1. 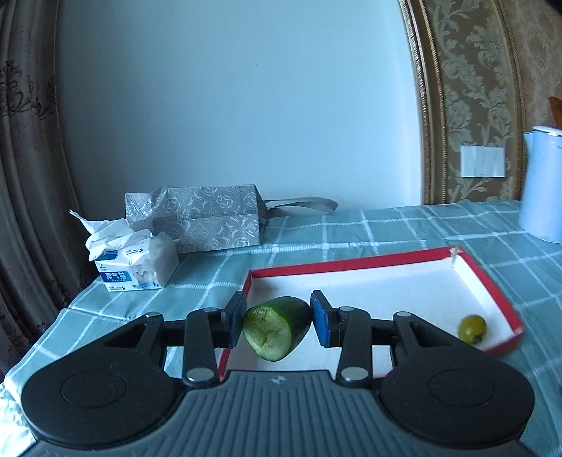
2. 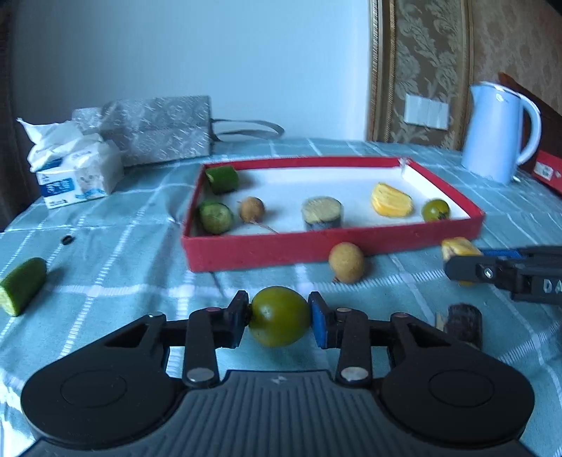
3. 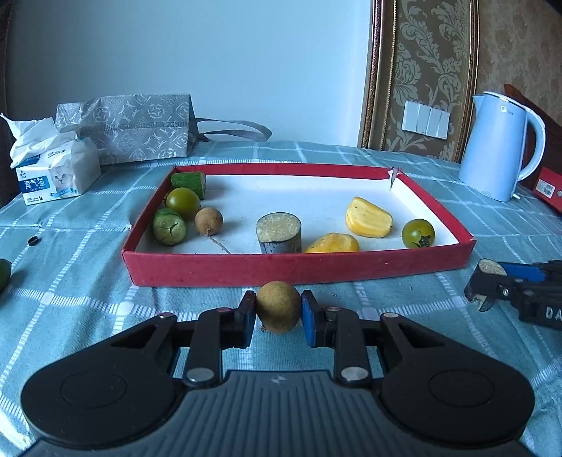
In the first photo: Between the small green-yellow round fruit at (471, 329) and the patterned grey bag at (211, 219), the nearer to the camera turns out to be the small green-yellow round fruit.
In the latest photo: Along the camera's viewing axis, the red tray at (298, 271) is 0.185 metres out.
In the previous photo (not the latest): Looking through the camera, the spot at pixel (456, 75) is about 0.596 metres away.
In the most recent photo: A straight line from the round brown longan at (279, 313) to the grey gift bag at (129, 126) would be 0.447 metres long.
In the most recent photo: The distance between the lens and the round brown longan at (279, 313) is 0.129 metres.
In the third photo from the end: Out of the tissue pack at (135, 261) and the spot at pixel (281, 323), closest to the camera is the spot at pixel (281, 323).
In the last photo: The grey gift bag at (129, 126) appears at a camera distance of 0.395 metres.
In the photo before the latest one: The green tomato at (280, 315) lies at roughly 0.124 metres from the camera.
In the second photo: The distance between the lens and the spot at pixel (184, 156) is 0.441 metres.
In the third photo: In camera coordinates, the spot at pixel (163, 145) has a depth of 0.416 metres.
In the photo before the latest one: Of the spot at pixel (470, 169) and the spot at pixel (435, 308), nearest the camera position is the spot at pixel (435, 308).
